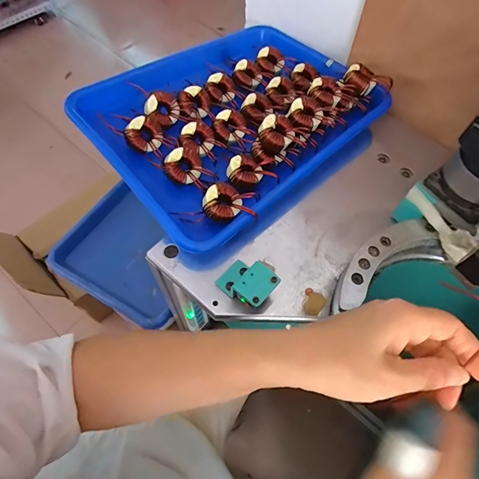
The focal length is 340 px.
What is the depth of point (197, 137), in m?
0.376
